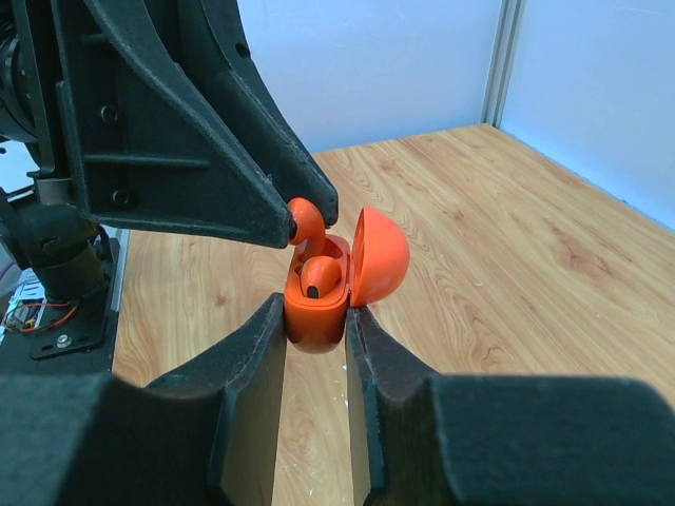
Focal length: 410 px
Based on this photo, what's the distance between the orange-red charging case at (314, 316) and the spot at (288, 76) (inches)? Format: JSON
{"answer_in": 26.8}
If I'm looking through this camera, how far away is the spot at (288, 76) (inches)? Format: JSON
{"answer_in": 28.2}
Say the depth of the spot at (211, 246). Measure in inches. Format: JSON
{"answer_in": 22.2}
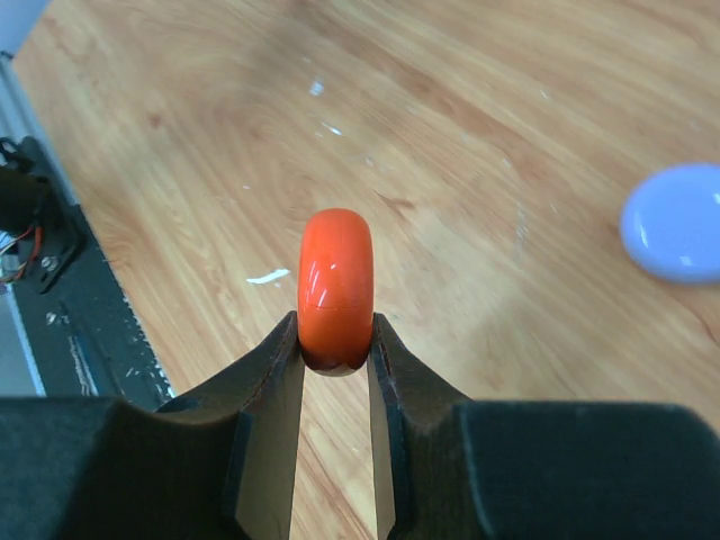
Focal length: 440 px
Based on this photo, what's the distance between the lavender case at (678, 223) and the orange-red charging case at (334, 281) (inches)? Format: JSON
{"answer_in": 5.9}
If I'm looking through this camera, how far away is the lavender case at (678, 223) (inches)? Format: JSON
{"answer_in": 6.8}
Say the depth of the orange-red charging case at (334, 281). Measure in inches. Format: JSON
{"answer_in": 4.3}
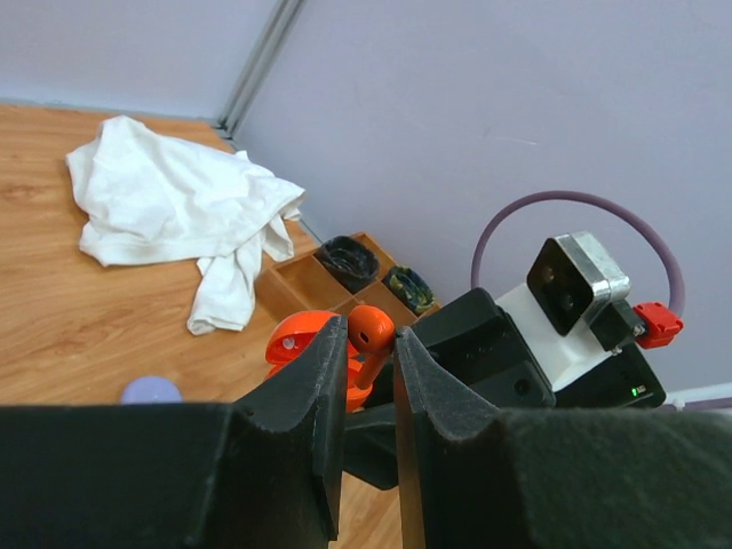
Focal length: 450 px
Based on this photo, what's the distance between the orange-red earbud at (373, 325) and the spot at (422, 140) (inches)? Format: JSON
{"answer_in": 24.8}
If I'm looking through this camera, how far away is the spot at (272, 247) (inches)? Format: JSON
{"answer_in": 25.4}
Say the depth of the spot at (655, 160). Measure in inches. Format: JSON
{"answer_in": 22.4}
